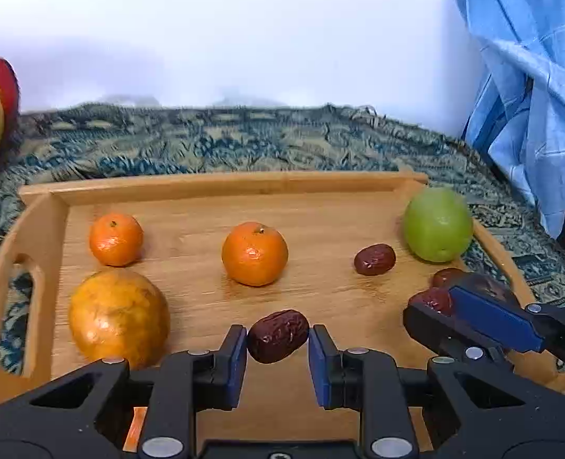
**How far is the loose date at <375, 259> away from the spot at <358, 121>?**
About 332 mm.

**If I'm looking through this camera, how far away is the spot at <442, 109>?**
About 706 mm.

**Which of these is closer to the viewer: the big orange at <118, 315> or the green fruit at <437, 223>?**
The big orange.

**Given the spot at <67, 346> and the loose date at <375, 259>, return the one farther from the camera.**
The loose date at <375, 259>.

